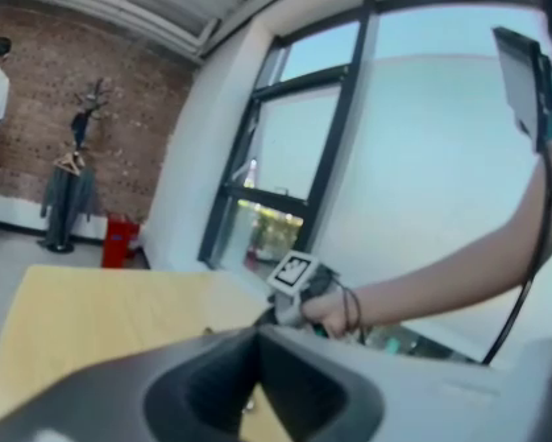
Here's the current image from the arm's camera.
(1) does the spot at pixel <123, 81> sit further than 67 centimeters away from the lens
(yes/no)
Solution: Yes.
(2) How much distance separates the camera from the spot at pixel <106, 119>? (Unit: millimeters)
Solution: Maybe 1675 millimeters.
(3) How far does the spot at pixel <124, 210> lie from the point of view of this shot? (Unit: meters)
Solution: That's 2.085 meters.
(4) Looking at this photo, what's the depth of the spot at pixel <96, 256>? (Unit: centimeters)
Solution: Close to 165.6 centimeters.
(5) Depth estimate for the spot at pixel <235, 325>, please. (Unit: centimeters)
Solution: Somewhere near 41.6 centimeters.
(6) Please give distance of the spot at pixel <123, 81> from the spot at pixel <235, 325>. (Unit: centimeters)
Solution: approx 281.8 centimeters
